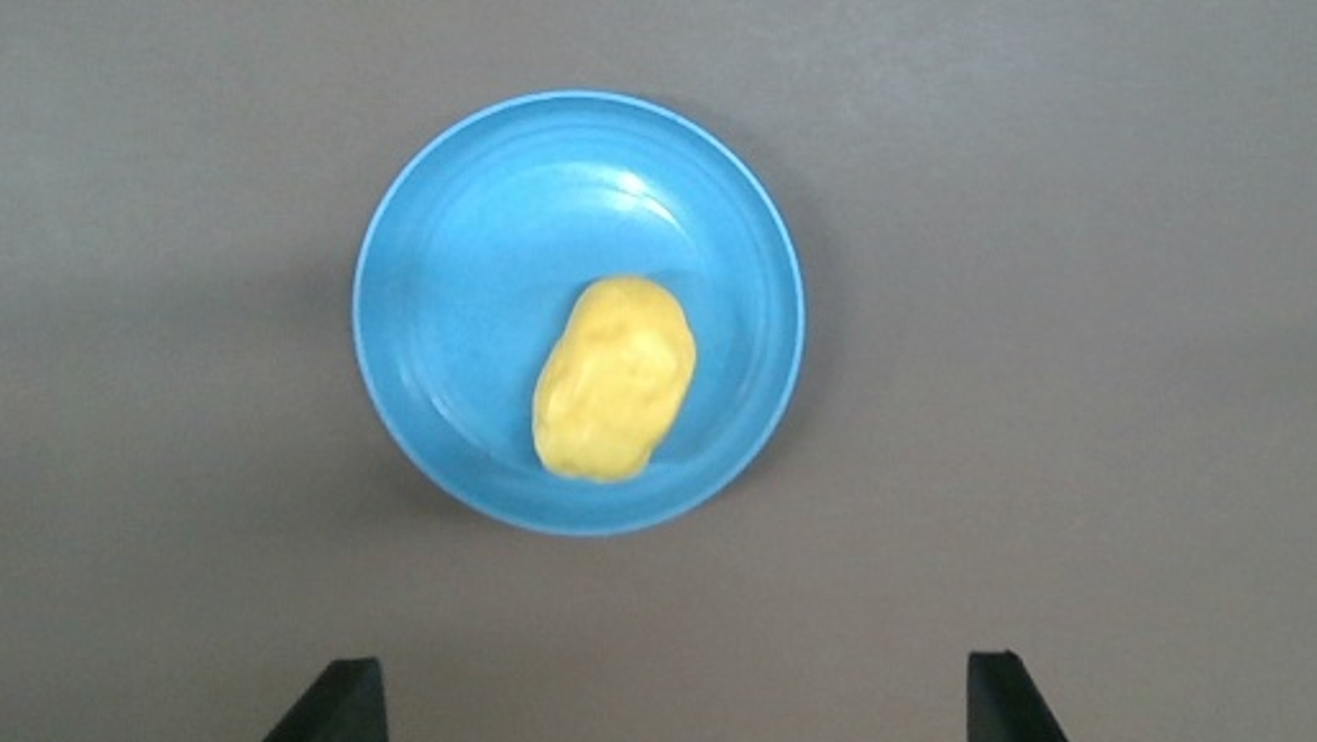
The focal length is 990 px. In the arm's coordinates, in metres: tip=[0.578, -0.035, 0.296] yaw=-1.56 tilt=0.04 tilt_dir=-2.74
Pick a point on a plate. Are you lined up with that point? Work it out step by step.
Plate: pixel (551, 193)
Spot straight below the gripper: (703, 348)
Error right in the picture ≈ -0.066 m
Error up in the picture ≈ 0.071 m
Picture right, in the arm's axes = (cos(yaw), sin(yaw)) = (cos(-1.56), sin(-1.56)) = (0.011, -1.000)
Picture up, in the arm's axes = (-sin(yaw), cos(yaw)) = (1.000, 0.011)
Move = error right × picture right + error up × picture up = -0.066 × (0.011, -1.000) + 0.071 × (1.000, 0.011) = (0.070, 0.067) m
Target = tip + move = (0.578, -0.035) + (0.070, 0.067) = (0.648, 0.032) m
Distance to move = √(0.070² + 0.067²) = 0.097 m
Lined up (within 0.02 m)? 0.097 ≥ 0.02, so no
